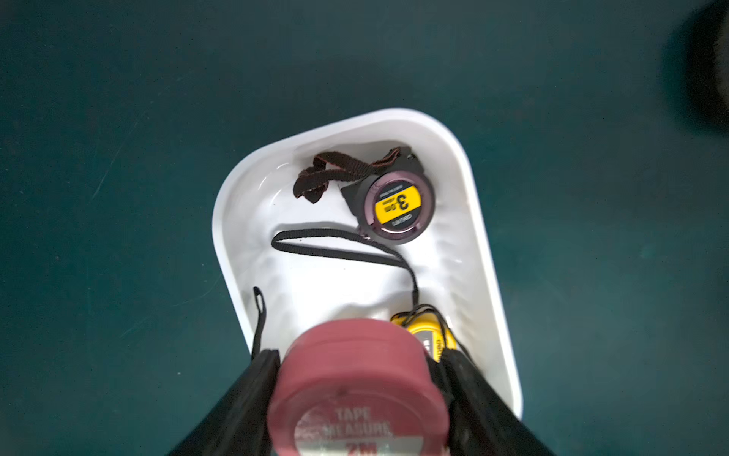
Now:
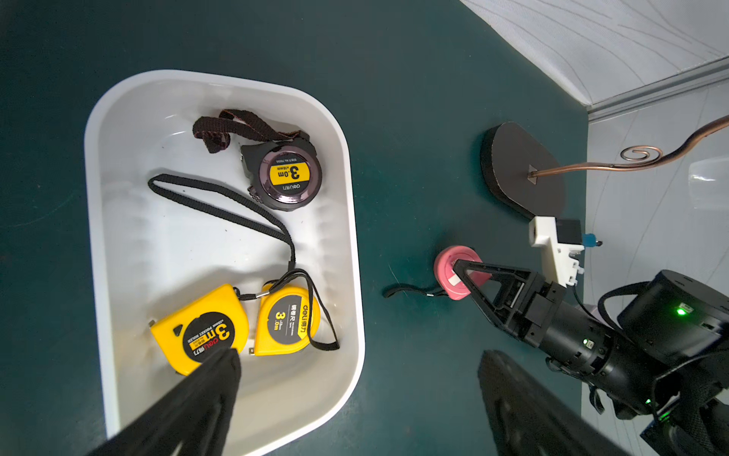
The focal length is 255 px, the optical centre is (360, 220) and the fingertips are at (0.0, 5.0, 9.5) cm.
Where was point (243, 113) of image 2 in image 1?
[333, 155]
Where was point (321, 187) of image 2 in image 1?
[435, 209]
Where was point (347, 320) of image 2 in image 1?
[491, 349]
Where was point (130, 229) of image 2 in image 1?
[270, 290]
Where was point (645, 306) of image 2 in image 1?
out of view
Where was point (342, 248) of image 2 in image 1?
[470, 261]
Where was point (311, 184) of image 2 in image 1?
[424, 209]
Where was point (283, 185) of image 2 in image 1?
[392, 221]
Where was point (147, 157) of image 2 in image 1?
[265, 219]
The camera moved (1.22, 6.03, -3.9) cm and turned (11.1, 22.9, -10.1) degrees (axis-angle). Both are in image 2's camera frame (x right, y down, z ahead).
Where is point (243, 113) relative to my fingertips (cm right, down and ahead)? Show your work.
Match in image 1: (333, 155)
Lens distortion: small
Without the rotation = (333, 155) rotated by (-11.1, -22.9, 10.1) degrees = (232, 188)
Parallax in y = 188 - 113 = 75 px
Pixels from centre = 188 - 220 = -32 px
Depth = (focal length · move down - pixels from centre · move ahead) / parallax = (255 · 6.03 - (-32) · (-3.9)) / 75 = (1537.65 - 124.8) / 75 = 1412.85 / 75 = 18.8 cm
Right of the camera ≈ -8.7 cm
Down from the camera ≈ -7.4 cm
Offset = (right, down, depth) - fingertips = (-8.7, -7.4, 18.8) - (0.0, 5.0, 9.5) = (-8.7, -12.4, 9.3) cm
Between the fingers? no
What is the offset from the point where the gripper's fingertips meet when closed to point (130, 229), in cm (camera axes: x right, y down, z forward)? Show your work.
Match in image 1: (270, 290)
Lens distortion: small
Without the rotation = (270, 290) rotated by (-11.1, -22.9, 10.1) degrees = (89, 343)
Parallax in y = 343 - 229 = 114 px
Pixels from centre = 343 - 220 = 123 px
Depth = (focal length · move down - pixels from centre · move ahead) / parallax = (255 · 6.03 - 123 · (-3.9)) / 114 = (1537.65 - (-479.7)) / 114 = 2017.35 / 114 = 17.7 cm
Right of the camera = (x - centre x) · depth / focal length = (130 - 360) · 17.7 / 255 = -16.0 cm
Down from the camera = (y - centre y) · depth / focal length = (229 - 220) · 17.7 / 255 = 0.6 cm
Offset = (right, down, depth) - fingertips = (-16.0, 0.6, 17.7) - (0.0, 5.0, 9.5) = (-16.0, -4.4, 8.2) cm
Between the fingers? no
